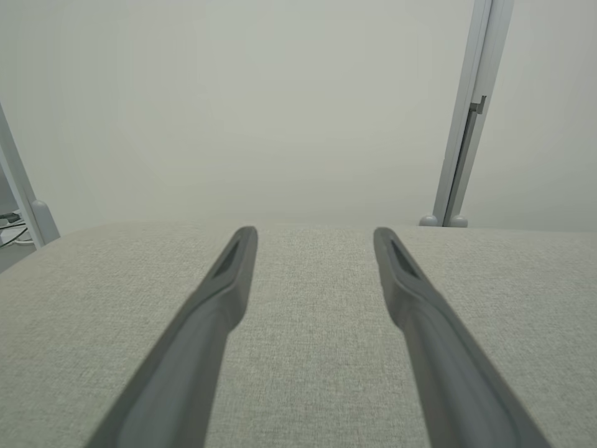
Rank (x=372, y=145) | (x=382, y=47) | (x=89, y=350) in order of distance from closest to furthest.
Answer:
(x=89, y=350)
(x=382, y=47)
(x=372, y=145)

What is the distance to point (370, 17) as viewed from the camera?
0.519 metres

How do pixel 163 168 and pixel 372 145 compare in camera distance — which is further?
pixel 163 168

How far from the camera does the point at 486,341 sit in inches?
8.58

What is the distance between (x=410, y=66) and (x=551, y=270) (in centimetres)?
43.4

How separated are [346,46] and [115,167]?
1.905 ft

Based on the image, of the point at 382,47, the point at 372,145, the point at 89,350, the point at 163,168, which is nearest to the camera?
the point at 89,350

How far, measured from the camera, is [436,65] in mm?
539

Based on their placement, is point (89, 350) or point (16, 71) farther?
point (16, 71)

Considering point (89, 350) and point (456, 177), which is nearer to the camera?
point (89, 350)

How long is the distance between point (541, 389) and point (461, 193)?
55.0 centimetres

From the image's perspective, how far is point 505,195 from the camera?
2.129 feet

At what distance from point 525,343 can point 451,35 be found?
1.753 ft

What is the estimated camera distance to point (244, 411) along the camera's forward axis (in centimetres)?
19.0

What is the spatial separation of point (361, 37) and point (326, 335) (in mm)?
529

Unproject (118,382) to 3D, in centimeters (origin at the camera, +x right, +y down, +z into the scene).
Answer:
(-11.9, 10.5, 21.2)

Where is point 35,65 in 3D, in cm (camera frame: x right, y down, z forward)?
(-54.5, -32.9, 64.5)

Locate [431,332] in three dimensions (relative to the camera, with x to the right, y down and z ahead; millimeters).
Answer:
(28, 23, 64)

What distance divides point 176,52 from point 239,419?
25.13 inches

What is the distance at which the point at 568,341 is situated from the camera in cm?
21.2

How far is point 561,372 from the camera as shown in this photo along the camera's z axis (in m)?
0.192

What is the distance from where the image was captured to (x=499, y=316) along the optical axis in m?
0.239

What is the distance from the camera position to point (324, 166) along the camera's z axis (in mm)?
664
